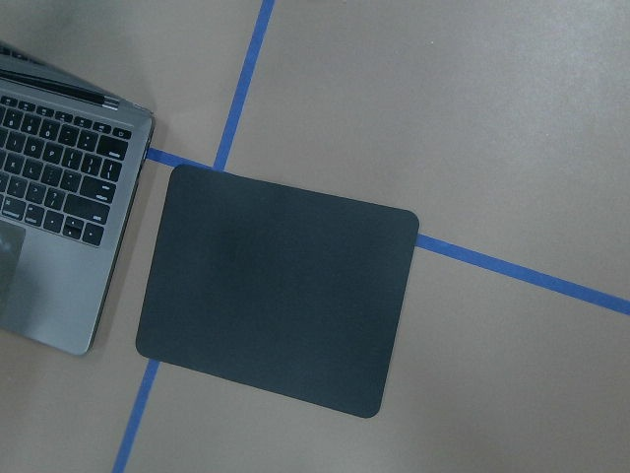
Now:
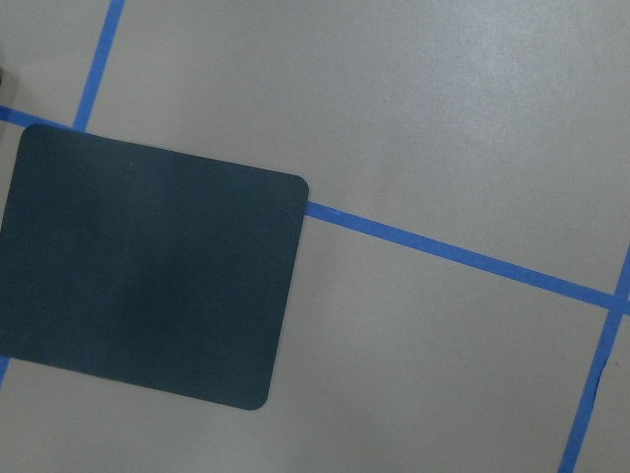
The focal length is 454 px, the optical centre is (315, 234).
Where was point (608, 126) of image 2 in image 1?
out of view
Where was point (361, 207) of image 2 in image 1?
[468, 239]
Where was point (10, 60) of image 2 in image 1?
[161, 110]
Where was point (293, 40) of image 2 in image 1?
[406, 89]
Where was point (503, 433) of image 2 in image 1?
[601, 450]
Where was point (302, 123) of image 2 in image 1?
[414, 163]
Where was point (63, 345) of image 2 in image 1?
[204, 353]
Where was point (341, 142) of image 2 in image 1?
[449, 180]
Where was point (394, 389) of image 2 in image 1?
[496, 405]
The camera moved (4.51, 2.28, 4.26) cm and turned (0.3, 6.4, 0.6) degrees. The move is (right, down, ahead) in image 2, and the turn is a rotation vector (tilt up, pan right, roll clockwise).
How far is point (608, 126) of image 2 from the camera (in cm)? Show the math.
Same point in image 1: out of view, so can't triangulate
Depth by eye ≈ 30.9 cm
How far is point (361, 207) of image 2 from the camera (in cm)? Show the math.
Same point in image 1: (468, 239)
Lens distortion: small
Without the rotation = (468, 239) rotated by (-0.3, -6.4, -0.6) degrees = (413, 240)
Shift in x = 413 - 361 = 52 px
Pixels from centre = 413 - 315 = 98 px
Depth = (focal length × move right - pixels from centre × move ahead) / shift = (454 × 4.51 - 98 × 4.26) / 52 = (2047.54 - 417.48) / 52 = 1630.06 / 52 = 31.3 cm
